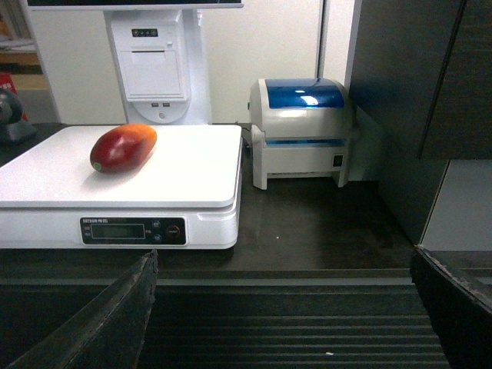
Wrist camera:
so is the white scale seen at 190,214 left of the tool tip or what Yep.
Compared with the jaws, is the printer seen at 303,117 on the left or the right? For alignment with the printer seen at 303,117, the direction of travel is right.
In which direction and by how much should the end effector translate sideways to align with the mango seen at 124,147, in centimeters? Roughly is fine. The left/right gap between the gripper fingers and the mango seen at 124,147 measures 18 cm to the left.
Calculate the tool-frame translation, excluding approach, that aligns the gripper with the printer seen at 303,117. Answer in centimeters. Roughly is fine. The sideways and vertical offset from the gripper's axis to the printer seen at 303,117 is 7 cm to the right and 8 cm down.
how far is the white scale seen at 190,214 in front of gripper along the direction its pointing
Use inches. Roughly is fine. Looking down the gripper's axis, the fingertips are behind the white scale seen at 190,214 by 9 in.
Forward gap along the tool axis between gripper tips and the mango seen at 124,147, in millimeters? Looking down the gripper's axis, the fingertips are behind the mango seen at 124,147 by 294 mm.
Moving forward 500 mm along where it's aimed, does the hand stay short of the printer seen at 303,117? Nope.
